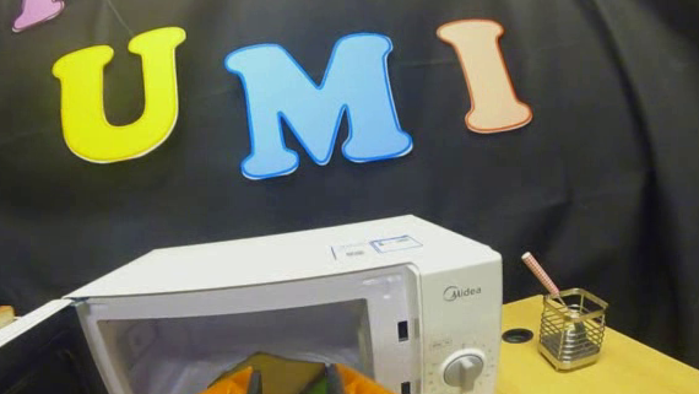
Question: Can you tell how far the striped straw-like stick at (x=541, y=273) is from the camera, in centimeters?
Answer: around 53.6 cm

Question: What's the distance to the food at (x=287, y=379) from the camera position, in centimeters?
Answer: around 38.3 cm

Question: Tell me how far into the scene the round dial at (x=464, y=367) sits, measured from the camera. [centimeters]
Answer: around 30.6 cm

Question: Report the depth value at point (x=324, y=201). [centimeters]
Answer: around 75.6 cm

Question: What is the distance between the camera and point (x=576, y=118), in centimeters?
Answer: around 77.8 cm

